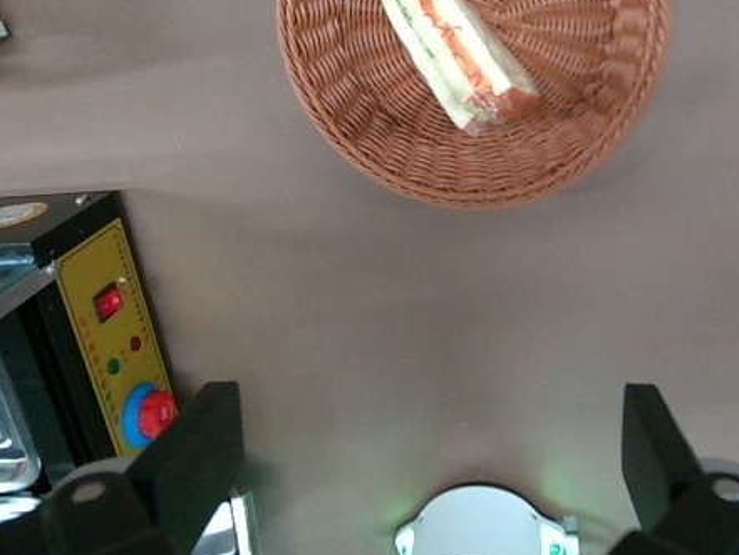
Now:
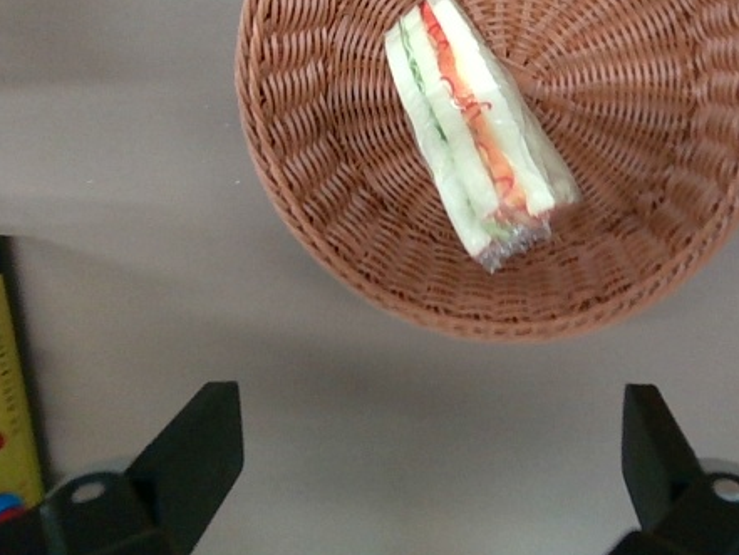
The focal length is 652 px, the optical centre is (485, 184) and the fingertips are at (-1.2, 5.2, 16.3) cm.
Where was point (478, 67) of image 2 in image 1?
[449, 3]
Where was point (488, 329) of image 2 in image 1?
[485, 199]
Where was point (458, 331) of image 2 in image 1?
[463, 203]
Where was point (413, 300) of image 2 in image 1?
[428, 186]
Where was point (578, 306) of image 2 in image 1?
[549, 172]
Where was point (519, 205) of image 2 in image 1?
[488, 90]
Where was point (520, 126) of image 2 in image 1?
[483, 40]
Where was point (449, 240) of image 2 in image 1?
[449, 141]
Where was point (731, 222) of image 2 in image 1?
[647, 92]
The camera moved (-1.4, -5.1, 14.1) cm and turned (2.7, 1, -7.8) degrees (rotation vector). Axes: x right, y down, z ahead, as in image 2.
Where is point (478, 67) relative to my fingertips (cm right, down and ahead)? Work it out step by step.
Match in image 1: (449, 3)
Lens distortion: small, but the parallax is too slight for a reliable depth
Depth by eye ~ 32.2 cm
Right of the camera = (x - centre x) * depth / focal length = (478 - 485) * 32.2 / 652 = -0.3 cm
Down from the camera = (y - centre y) * depth / focal length = (67 - 184) * 32.2 / 652 = -5.8 cm
Offset = (right, down, depth) - fingertips = (-0.3, -5.8, 32.2) - (-1.2, 5.2, 16.3) = (0.9, -11.0, 15.9) cm
Between the fingers? no
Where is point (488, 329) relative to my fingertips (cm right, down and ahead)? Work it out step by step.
Match in image 1: (485, 199)
Lens distortion: small
Corrected for the turn = (485, 199) rotated by (-2.7, -1, 7.8) degrees = (470, 229)
Shift in y = 229 - 329 = -100 px
Pixels from centre = 229 - 184 = 45 px
Depth = (focal length * move down - pixels from centre * move ahead) / shift = (652 * (-5.1) - 45 * 14.1) / (-100) = (-3325.2 - 634.5) / (-100) = -3959.7 / (-100) = 39.6 cm
Right of the camera = (x - centre x) * depth / focal length = (488 - 485) * 39.6 / 652 = 0.2 cm
Down from the camera = (y - centre y) * depth / focal length = (329 - 184) * 39.6 / 652 = 8.8 cm
Offset = (right, down, depth) - fingertips = (0.2, 8.8, 39.6) - (-1.2, 5.2, 16.3) = (1.4, 3.6, 23.3) cm
Between the fingers? no
